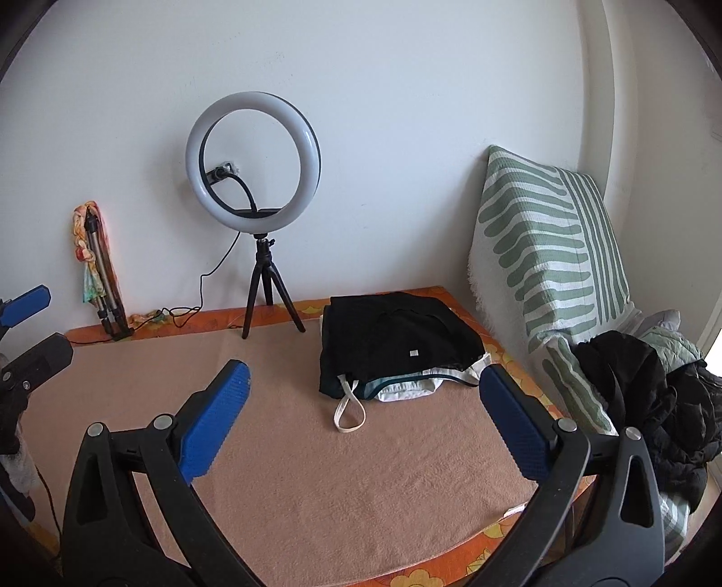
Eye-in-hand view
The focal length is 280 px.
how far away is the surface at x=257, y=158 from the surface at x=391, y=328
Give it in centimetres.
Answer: 41.5cm
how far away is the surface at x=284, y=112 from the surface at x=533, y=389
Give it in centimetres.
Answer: 64.3cm
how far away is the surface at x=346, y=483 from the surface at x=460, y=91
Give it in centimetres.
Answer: 80.4cm
